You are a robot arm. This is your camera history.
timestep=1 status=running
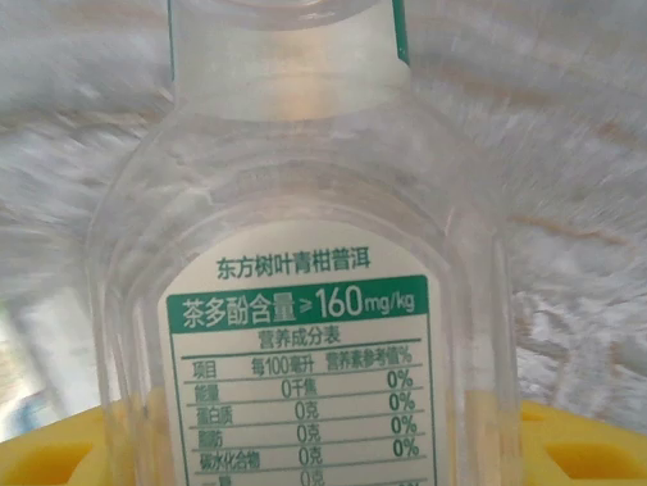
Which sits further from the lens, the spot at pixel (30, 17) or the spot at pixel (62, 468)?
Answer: the spot at pixel (30, 17)
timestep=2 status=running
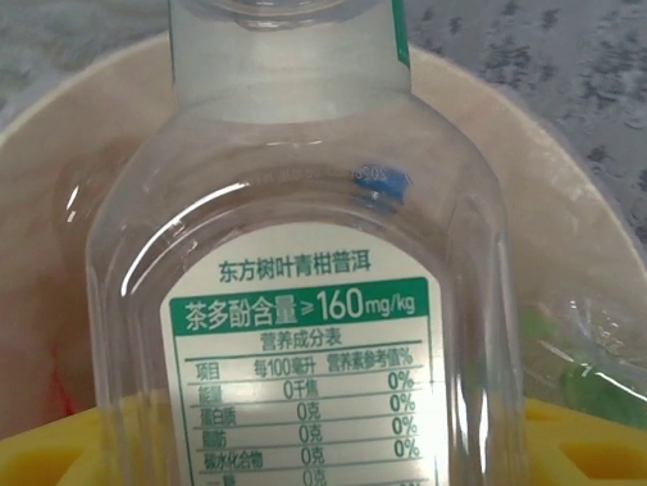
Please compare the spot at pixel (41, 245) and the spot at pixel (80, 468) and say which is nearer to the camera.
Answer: the spot at pixel (80, 468)
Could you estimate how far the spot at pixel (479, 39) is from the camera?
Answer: approx. 35.9 cm
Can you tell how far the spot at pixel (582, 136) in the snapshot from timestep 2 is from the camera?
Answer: approx. 30.4 cm
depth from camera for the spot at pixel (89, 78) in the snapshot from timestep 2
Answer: approx. 16.1 cm
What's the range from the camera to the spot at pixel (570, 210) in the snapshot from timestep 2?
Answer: approx. 23.0 cm
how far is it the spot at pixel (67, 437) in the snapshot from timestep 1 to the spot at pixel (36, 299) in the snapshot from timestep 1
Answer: approx. 16.3 cm
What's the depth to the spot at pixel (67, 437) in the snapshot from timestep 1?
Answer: approx. 7.4 cm
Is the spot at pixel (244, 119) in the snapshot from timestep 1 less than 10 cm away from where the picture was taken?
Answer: no
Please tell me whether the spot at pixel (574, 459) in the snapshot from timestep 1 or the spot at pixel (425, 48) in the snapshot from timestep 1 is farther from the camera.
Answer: the spot at pixel (425, 48) in the snapshot from timestep 1
